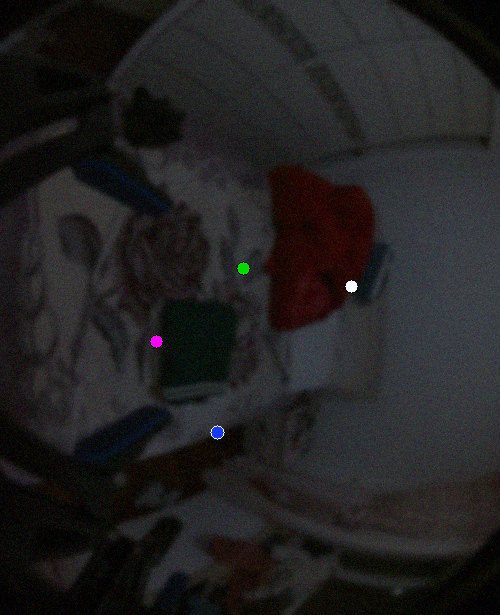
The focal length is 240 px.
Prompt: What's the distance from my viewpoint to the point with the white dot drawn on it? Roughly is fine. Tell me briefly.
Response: About 124 cm.

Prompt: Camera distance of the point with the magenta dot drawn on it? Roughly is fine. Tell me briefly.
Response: 66 cm.

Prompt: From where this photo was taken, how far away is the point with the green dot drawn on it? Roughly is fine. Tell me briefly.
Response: Close to 101 cm.

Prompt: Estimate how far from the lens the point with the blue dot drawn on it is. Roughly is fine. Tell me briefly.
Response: Maybe 92 cm.

